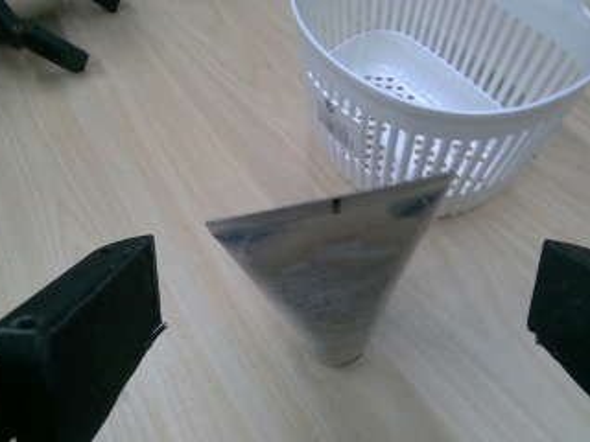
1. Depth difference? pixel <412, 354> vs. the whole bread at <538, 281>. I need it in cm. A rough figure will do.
No whole bread visible.
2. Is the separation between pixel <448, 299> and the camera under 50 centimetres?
Yes.
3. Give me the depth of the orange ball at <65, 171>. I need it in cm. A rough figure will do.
Not in view.
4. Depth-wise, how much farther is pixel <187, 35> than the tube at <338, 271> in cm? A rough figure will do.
24 centimetres.
